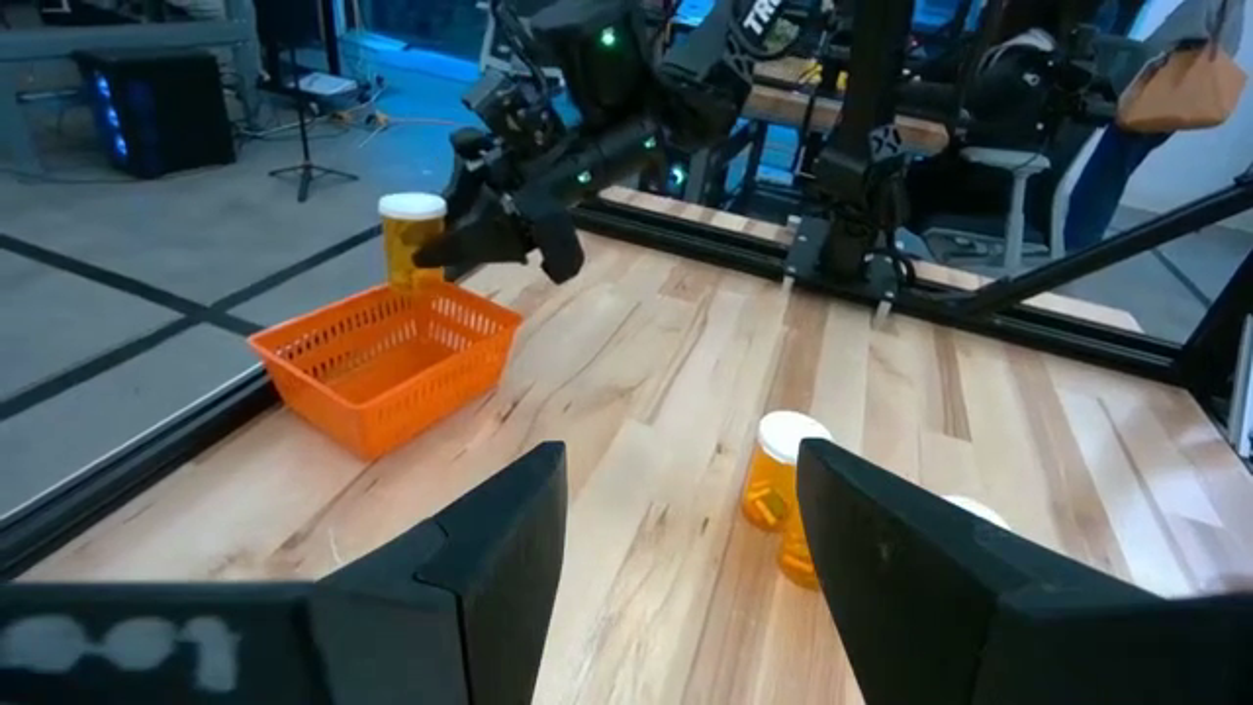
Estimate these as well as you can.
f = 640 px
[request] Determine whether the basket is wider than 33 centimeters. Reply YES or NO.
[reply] NO
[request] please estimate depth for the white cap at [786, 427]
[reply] 38.2 centimeters
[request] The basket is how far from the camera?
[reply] 48.7 centimeters
